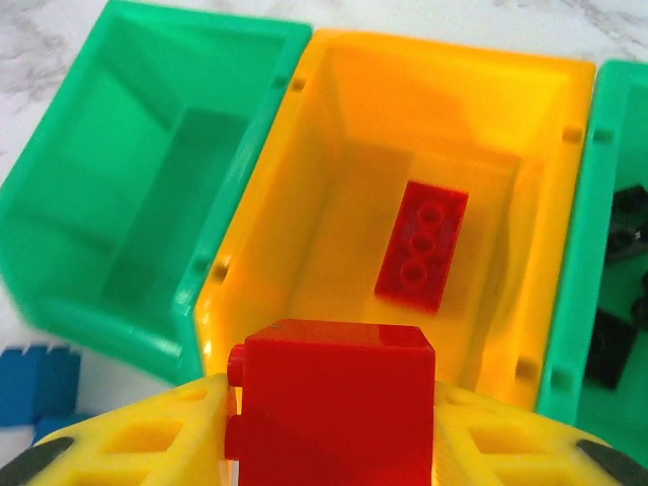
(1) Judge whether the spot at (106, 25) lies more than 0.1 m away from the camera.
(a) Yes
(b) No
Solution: a
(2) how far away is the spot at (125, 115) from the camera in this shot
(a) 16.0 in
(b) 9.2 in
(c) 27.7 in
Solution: b
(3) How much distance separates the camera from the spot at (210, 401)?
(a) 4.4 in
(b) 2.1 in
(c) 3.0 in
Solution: c
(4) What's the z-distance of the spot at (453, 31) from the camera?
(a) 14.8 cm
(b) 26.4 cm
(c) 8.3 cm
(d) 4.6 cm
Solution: b
